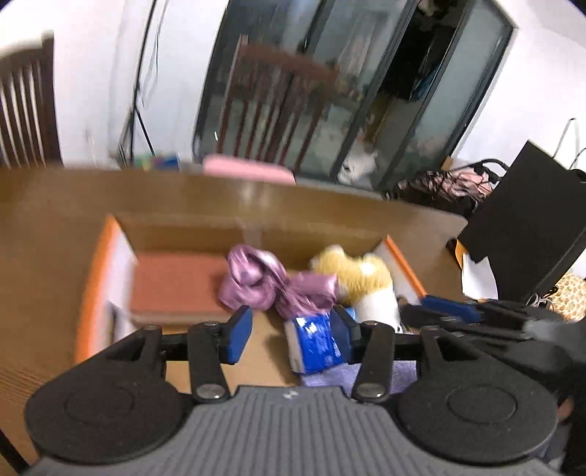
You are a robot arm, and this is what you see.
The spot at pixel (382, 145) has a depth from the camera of 2.47 m.
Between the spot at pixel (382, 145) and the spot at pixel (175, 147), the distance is 1.89 m.
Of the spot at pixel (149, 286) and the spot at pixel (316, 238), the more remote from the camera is the spot at pixel (316, 238).
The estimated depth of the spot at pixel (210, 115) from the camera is 1.62 m.
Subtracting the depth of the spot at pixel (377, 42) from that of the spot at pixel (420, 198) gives 0.54 m.
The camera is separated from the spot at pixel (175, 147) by 1.62 m.
